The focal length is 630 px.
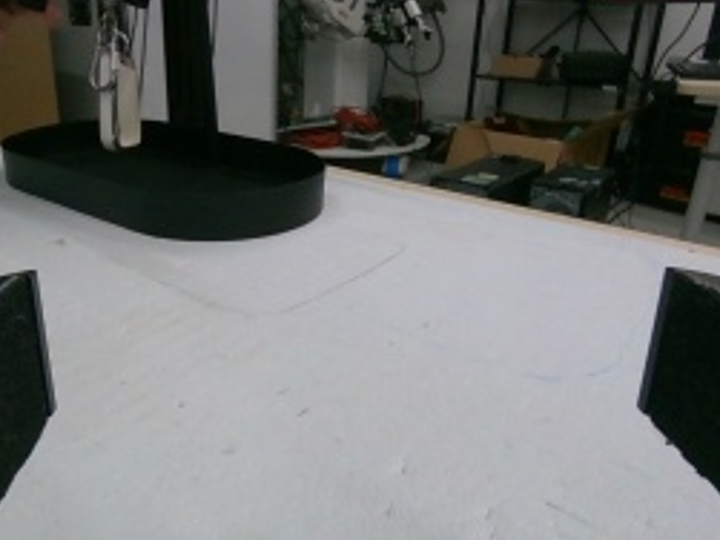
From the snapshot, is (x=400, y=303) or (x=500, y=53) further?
(x=500, y=53)

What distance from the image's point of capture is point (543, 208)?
1.76 metres

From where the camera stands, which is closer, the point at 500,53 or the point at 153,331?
the point at 153,331

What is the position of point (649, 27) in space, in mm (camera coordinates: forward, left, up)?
(2869, -1238, 1050)

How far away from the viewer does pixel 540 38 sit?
125.08 inches

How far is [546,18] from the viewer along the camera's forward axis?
3128 mm

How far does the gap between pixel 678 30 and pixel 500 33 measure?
819 mm

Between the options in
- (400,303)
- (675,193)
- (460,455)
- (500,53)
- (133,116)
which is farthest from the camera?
(500,53)

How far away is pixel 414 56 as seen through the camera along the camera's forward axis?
3.54 m

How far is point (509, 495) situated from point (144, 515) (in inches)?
4.24

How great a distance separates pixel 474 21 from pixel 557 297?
3.29 m

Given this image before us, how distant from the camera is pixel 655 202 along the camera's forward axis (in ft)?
8.87

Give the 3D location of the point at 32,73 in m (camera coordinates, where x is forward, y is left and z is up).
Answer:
(1.377, 0.769, 0.464)

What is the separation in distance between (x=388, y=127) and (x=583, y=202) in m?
1.67

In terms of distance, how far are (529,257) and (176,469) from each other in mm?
252

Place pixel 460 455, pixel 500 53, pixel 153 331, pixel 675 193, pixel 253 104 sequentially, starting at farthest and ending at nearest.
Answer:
pixel 500 53
pixel 675 193
pixel 253 104
pixel 153 331
pixel 460 455

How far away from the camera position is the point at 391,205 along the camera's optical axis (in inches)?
18.21

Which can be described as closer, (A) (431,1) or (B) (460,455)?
(B) (460,455)

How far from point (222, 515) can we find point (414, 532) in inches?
2.14

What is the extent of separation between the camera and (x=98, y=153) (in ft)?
1.85

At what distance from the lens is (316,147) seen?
3.06 meters

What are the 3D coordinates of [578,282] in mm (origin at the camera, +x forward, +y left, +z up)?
(345, -113, -7)

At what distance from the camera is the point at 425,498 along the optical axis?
0.621 ft
